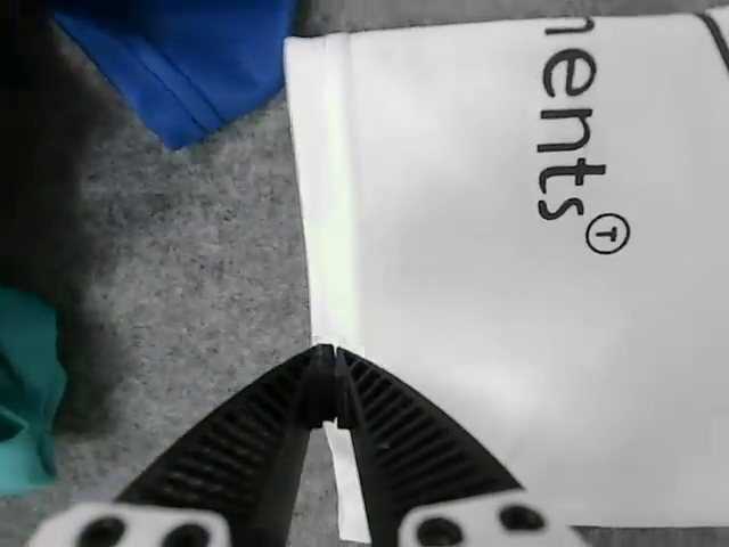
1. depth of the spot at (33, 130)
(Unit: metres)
0.158 metres, roughly.
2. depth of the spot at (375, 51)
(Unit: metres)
0.147 metres, roughly.
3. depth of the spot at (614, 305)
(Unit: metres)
0.149 metres, roughly.
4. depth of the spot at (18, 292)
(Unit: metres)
0.160 metres, roughly.
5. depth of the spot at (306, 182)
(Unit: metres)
0.155 metres, roughly.
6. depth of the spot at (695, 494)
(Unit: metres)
0.154 metres, roughly.
